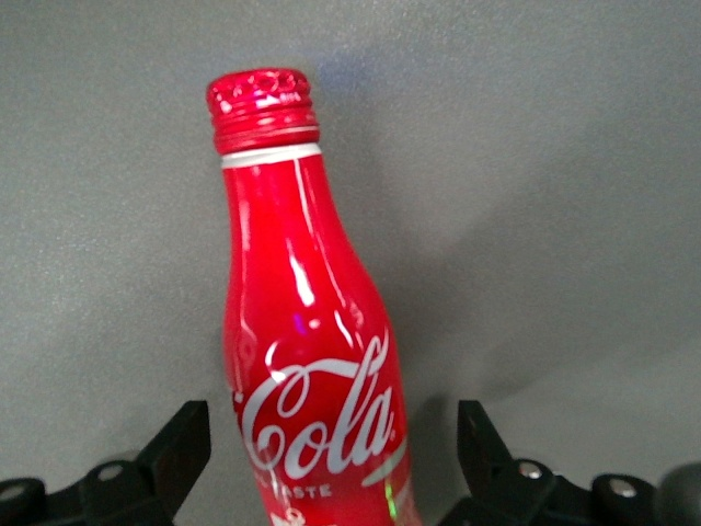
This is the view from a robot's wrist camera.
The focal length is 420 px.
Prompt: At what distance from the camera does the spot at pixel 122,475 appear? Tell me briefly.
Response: Depth: 0.095 m.

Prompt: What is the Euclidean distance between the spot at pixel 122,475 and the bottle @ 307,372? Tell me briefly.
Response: Roughly 0.048 m.

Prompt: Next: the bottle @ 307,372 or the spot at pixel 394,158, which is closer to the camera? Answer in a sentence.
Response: I'd say the bottle @ 307,372.

